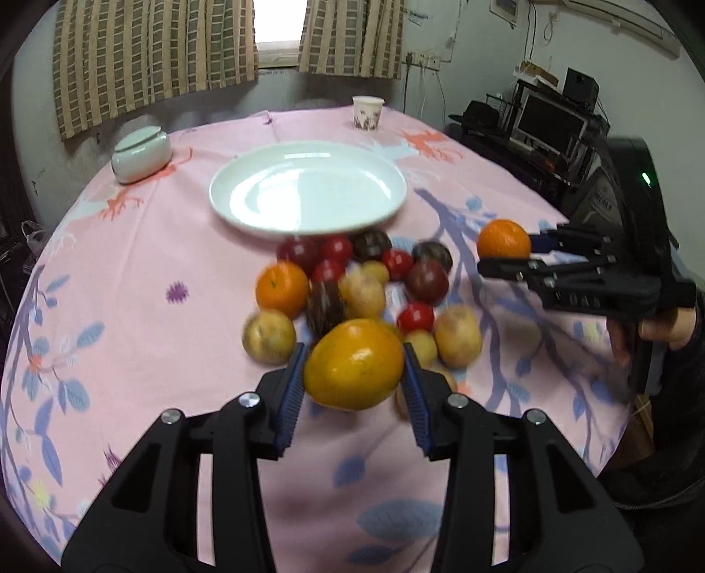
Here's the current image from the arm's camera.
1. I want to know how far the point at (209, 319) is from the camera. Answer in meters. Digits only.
0.206
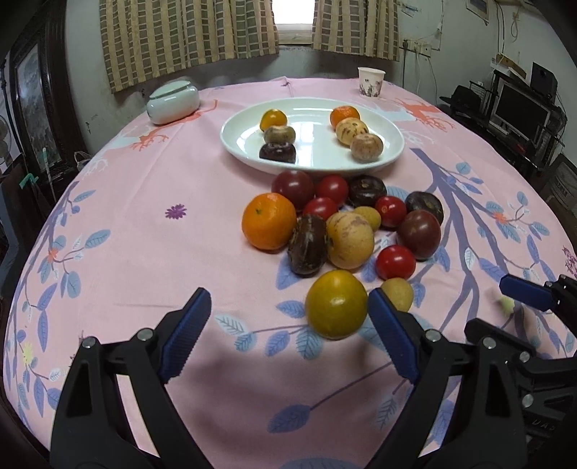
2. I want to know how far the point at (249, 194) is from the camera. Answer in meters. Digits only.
0.227
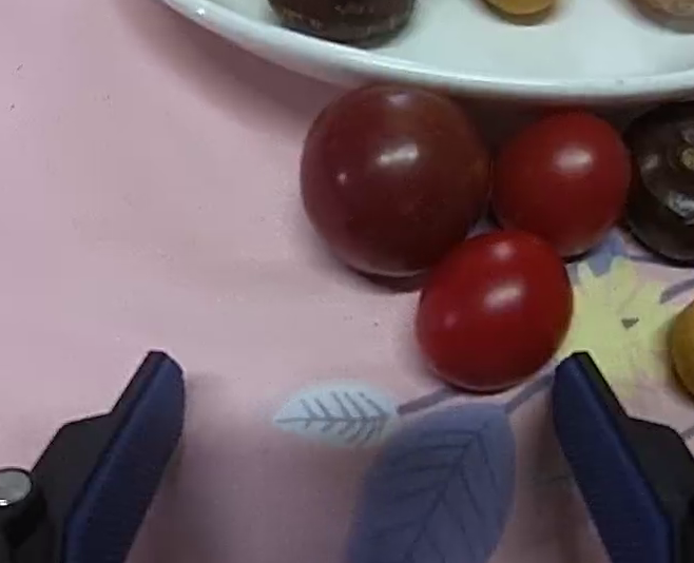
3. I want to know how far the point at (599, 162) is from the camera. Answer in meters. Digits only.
0.126
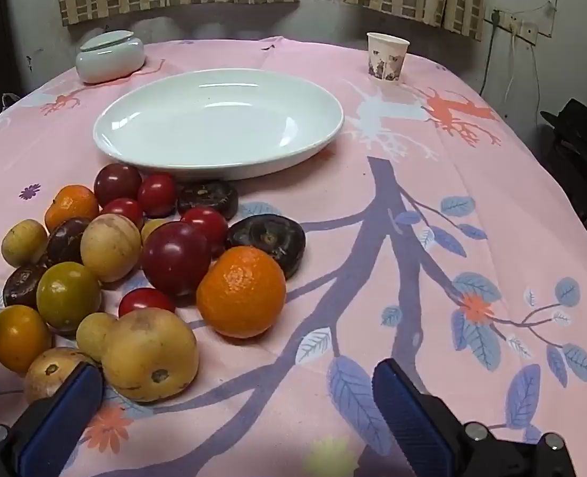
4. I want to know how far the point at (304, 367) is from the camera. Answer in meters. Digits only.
0.159
